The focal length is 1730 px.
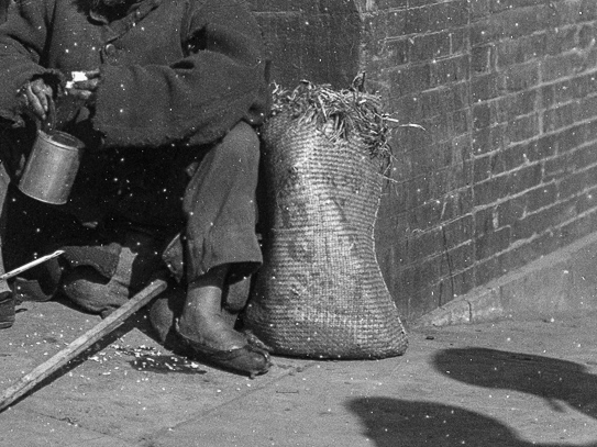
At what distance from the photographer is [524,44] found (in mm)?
7222

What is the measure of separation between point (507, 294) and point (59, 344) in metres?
2.26

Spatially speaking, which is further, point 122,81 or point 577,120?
point 577,120

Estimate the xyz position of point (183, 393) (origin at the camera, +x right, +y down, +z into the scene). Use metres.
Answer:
(-0.35, 0.51, 5.19)

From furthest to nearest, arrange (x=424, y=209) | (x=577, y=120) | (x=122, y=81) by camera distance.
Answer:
(x=577, y=120) > (x=424, y=209) > (x=122, y=81)

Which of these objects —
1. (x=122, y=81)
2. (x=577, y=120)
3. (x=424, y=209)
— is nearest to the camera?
(x=122, y=81)

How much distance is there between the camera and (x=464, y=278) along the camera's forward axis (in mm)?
6783

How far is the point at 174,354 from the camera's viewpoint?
18.3ft

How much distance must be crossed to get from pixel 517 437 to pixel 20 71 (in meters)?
1.91

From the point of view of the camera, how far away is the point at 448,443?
4875 mm

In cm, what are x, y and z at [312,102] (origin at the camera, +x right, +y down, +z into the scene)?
(5, -39, 562)

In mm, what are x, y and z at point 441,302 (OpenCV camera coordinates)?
(537, 297, 6581)

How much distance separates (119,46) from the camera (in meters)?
5.54

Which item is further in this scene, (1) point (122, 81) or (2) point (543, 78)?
(2) point (543, 78)

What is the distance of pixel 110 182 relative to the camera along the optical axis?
18.8ft

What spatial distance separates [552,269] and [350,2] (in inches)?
88.1

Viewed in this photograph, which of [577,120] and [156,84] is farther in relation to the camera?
[577,120]

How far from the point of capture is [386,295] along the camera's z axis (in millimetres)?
5755

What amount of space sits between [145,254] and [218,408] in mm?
906

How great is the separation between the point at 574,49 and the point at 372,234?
95.6 inches

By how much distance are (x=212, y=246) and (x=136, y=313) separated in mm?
626

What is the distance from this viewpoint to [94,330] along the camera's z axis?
17.1 feet

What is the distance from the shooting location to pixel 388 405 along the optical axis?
5201mm
